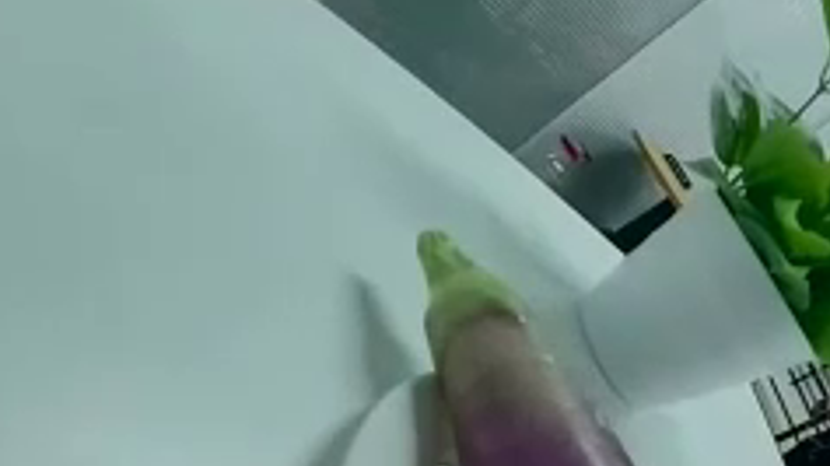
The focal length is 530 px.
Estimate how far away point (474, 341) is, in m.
0.133
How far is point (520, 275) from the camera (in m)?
0.257
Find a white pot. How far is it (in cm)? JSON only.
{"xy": [691, 317], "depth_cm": 22.9}
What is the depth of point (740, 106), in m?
0.250
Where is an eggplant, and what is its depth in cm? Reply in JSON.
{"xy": [537, 457], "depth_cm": 11.4}
